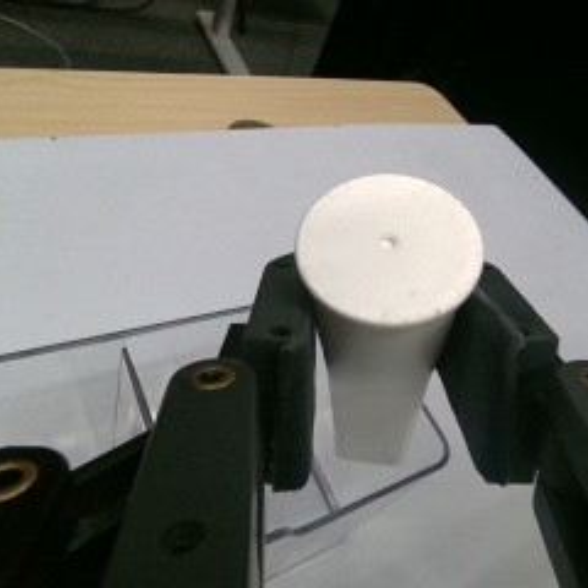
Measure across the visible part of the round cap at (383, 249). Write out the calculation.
True size ~ 3.2 cm
Edge pixels: (297, 249), (481, 249)
Apparent size = 481 - 297 = 184 px
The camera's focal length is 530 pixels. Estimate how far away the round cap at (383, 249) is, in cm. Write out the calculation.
Distance = focal length * true size / apparent size = 530 * 3.2 / 184 = 9.2 cm
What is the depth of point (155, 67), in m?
1.464
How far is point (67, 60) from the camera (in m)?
1.350
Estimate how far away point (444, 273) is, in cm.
9.1
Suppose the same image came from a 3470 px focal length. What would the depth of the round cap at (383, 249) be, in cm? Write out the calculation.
Distance = focal length * true size / apparent size = 3470 * 3.2 / 184 = 60.3 cm
